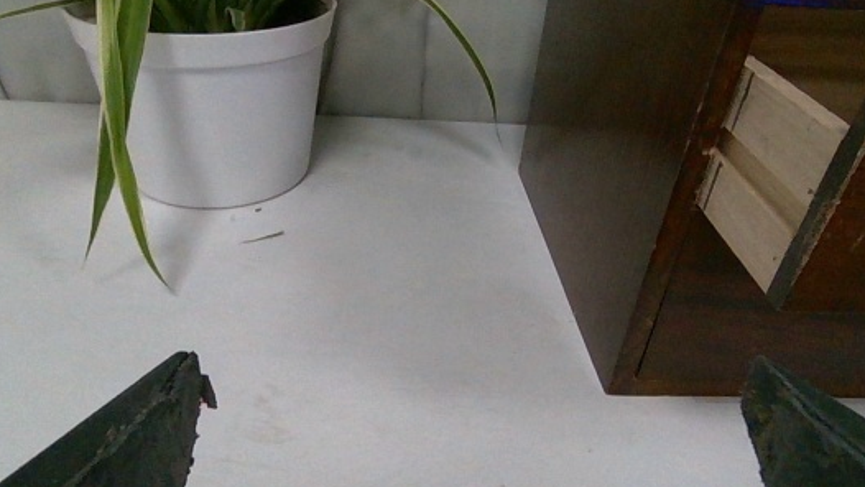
In which direction and by how much should the end effector translate sideways to align with the drawer at (x=818, y=201) in mm? No need to be exact. Say it as you would aloud.
=> Right: one hundred sixteen millimetres.
How far away along the pointing direction is the drawer at (x=818, y=201) from the gripper fingertips in mm? No need to be exact. Say it as you would aloud.
=> One hundred one millimetres.
